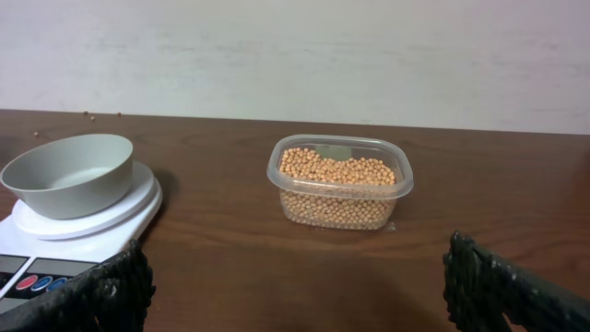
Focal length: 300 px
**Imagine wiping the image blank with a sideways stroke beginning at the right border. Does the bowl at <64, 167> vanish ahead of the centre point?**
No

**Relative to the bowl at <64, 167>, is steering to the right a move toward or away from it?**
Away from

